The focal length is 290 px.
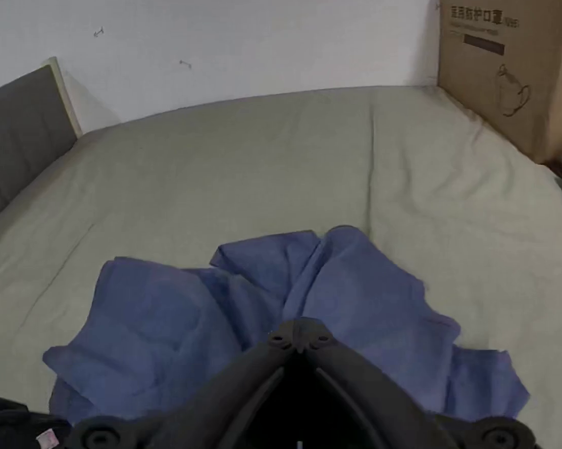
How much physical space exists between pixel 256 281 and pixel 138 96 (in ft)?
3.34

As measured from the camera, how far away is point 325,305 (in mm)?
284

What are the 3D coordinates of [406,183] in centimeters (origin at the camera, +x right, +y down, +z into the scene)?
(21.2, -6.8, 45.4)

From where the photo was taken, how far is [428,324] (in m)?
0.25

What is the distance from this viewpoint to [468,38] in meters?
0.61

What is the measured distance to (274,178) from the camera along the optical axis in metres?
0.52

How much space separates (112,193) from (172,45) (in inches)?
25.10

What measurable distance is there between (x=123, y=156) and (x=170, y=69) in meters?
0.42

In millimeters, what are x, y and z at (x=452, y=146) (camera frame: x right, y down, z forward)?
(364, -162, 531)

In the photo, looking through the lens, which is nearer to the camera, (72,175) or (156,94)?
(72,175)

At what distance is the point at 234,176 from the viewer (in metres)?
0.55

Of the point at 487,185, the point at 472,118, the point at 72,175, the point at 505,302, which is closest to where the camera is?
the point at 505,302

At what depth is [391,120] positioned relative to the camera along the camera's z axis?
2.170 feet

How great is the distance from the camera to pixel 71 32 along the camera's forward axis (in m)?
0.79

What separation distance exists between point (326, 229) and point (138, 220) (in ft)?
1.08

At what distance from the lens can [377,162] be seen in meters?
0.51

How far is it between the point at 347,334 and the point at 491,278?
19.9 cm

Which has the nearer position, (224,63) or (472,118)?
(472,118)

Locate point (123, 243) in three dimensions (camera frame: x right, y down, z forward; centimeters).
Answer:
(-26.1, 3.5, 43.8)

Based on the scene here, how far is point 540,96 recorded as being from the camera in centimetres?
39.7

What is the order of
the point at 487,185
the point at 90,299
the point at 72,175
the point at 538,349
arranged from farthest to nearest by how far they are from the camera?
the point at 72,175, the point at 487,185, the point at 90,299, the point at 538,349

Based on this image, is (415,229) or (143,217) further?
(143,217)

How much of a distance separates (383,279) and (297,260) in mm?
102
